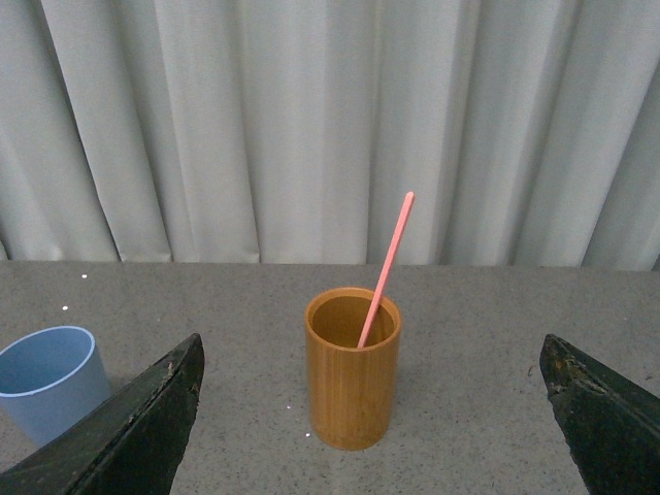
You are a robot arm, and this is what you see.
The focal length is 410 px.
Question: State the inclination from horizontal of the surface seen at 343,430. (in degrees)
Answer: 90°

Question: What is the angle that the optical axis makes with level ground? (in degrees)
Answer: 30°

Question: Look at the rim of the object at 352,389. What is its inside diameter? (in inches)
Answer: 2.8 inches

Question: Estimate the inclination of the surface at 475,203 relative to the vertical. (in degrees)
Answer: 0°

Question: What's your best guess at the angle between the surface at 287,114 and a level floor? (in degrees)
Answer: 89°

